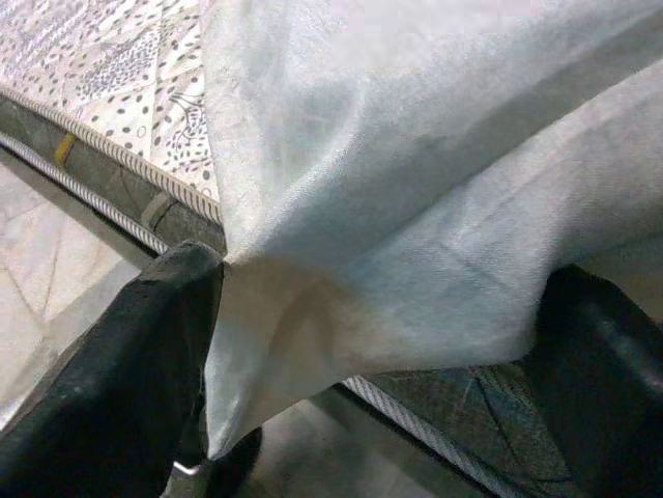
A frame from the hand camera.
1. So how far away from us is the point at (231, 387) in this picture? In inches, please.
4.2 in
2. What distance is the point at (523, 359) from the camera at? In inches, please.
3.3 in
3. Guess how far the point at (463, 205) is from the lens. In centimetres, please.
7.6 cm
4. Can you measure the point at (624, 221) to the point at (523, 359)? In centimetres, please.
3.2 cm
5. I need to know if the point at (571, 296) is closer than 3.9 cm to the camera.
no
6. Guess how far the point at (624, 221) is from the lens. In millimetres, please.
68 mm
